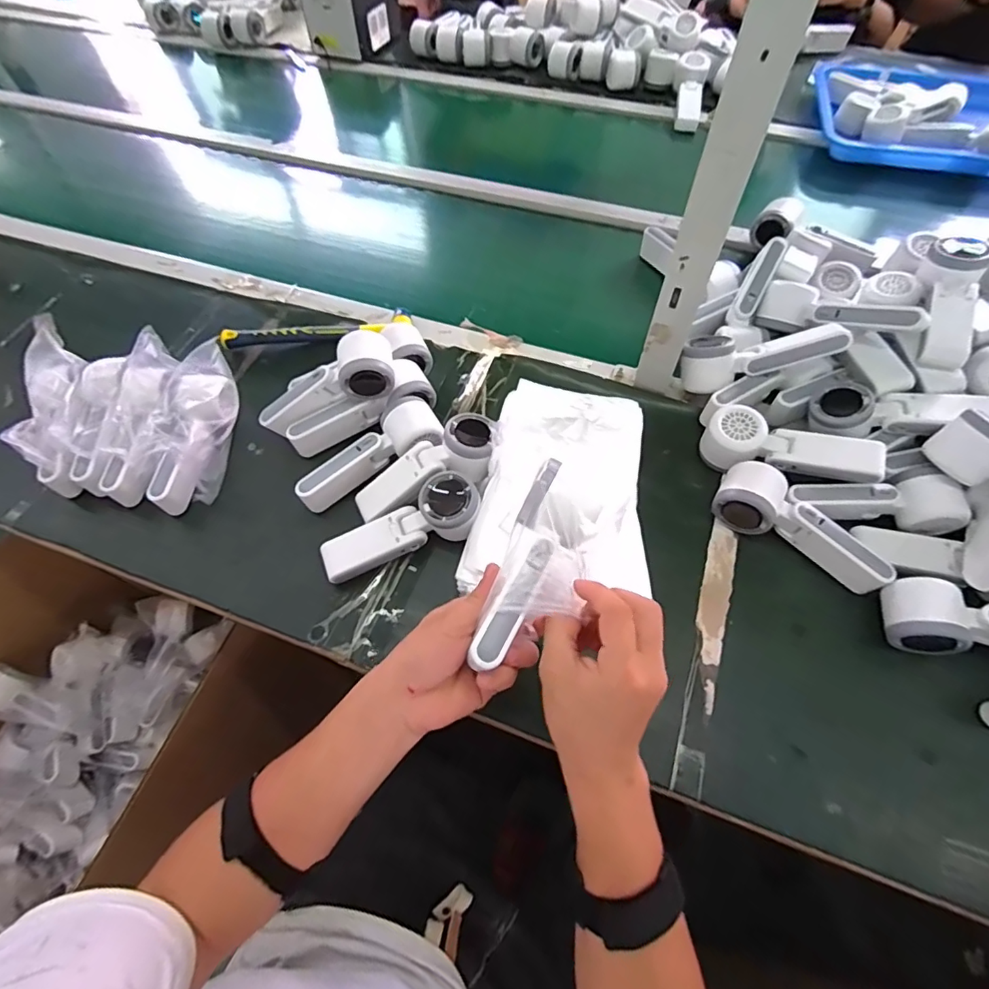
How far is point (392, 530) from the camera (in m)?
0.49
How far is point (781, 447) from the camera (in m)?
0.51
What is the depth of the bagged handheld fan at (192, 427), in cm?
57.3
